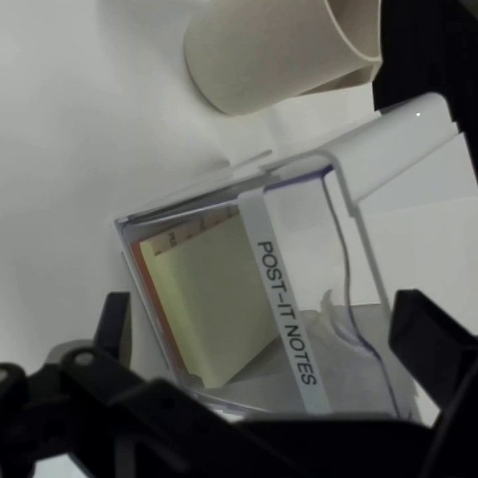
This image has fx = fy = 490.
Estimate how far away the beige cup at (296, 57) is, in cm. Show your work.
Real size ≈ 11.7 cm
Endpoints: (185, 57), (381, 57)
Size in pixels = 381 - 185 = 196 px
Distance = focal length × real size / size in pixels = 490 × 11.7 / 196 = 29.2 cm
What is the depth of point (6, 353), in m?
0.219
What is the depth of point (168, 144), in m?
0.300
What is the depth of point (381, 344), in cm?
16.6
